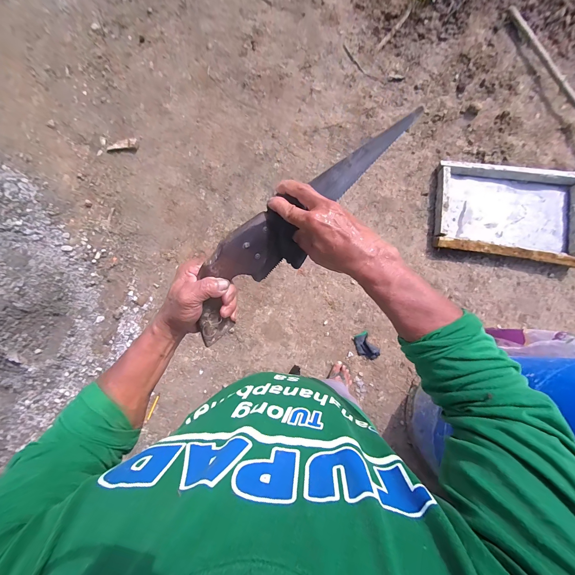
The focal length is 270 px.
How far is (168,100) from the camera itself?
1.67 metres

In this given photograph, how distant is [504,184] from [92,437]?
203.6 centimetres

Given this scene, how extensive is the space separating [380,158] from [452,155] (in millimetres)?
440

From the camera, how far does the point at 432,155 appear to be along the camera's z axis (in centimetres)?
162.6

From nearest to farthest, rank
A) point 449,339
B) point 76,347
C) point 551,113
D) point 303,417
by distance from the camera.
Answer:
point 449,339 < point 303,417 < point 76,347 < point 551,113

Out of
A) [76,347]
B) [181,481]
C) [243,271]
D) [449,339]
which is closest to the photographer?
[181,481]

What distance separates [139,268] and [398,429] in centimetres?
156.6

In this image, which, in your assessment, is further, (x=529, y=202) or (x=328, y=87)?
(x=328, y=87)

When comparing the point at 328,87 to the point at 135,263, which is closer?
the point at 135,263

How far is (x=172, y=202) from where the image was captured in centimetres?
154.5

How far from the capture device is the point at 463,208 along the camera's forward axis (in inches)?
59.39

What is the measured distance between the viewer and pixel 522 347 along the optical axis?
3.290ft

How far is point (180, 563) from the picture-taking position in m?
0.15

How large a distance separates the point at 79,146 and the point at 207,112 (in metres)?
0.81

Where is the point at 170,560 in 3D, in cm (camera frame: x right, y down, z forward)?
(-6.4, 14.9, 14.9)

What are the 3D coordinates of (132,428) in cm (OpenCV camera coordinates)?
(-19.9, 18.1, 34.9)

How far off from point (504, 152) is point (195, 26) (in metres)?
2.09

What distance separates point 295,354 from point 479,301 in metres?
1.00

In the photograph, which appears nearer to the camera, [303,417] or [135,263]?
[303,417]

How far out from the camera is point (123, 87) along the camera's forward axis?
5.679 feet

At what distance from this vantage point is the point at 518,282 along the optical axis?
4.861ft

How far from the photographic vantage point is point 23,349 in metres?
1.37

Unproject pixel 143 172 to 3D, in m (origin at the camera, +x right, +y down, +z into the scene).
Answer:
(-0.816, -0.651, 1.545)
